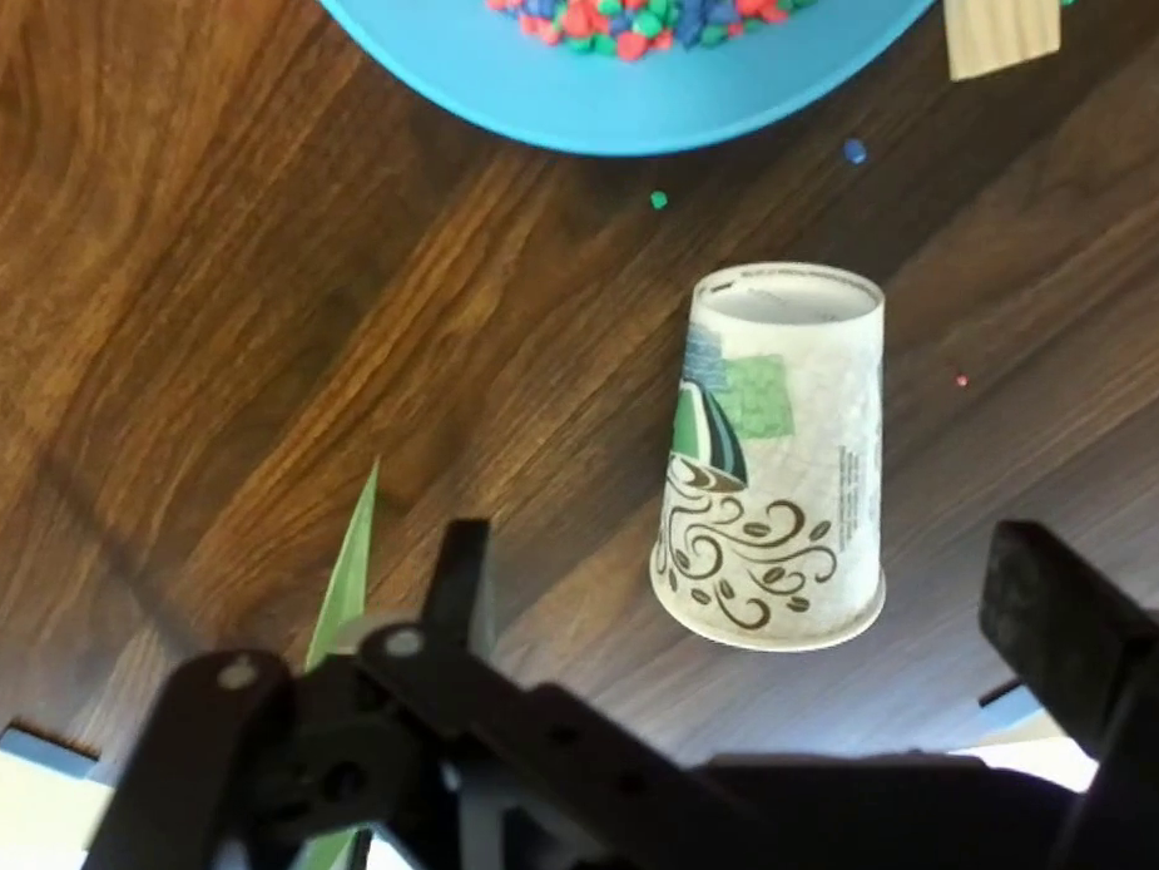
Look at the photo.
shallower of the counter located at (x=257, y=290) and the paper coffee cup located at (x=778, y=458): paper coffee cup
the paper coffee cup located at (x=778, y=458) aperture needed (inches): 2.7
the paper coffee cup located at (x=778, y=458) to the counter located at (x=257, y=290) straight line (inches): 7.7
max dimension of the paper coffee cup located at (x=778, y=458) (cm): 13.5
